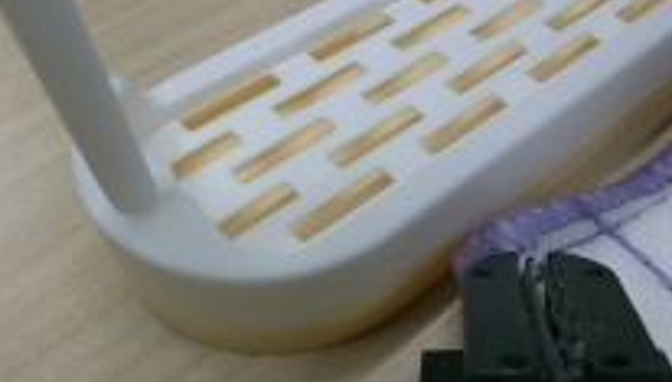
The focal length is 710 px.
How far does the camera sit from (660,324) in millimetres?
107

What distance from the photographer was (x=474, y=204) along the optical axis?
0.13 m

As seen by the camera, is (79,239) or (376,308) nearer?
(376,308)

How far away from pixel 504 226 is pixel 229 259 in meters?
0.05

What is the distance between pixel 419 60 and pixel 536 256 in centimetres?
5.9

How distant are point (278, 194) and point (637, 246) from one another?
0.220ft

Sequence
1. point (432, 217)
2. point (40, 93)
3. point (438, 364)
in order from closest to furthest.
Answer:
point (438, 364) < point (432, 217) < point (40, 93)

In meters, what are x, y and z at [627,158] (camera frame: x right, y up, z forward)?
(0.065, 0.008, 0.152)

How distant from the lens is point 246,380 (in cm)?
12.7

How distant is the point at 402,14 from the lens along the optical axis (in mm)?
169

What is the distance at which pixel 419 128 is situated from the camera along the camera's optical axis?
0.14 m

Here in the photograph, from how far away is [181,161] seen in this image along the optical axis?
14.4cm

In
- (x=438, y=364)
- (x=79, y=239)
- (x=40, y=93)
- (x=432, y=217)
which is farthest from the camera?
(x=40, y=93)

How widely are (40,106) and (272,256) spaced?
0.09 meters

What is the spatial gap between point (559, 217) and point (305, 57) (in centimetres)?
6.8

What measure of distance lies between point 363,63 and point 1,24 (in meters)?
0.09

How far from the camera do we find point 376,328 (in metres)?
0.13

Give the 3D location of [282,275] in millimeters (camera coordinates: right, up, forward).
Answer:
(-8, -13, 110)

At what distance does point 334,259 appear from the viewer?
0.11 meters

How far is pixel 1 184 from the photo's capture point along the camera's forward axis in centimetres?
16.1

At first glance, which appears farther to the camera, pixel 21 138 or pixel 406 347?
pixel 21 138

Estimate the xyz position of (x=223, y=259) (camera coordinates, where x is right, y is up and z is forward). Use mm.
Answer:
(-17, -11, 113)

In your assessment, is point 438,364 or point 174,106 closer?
point 438,364
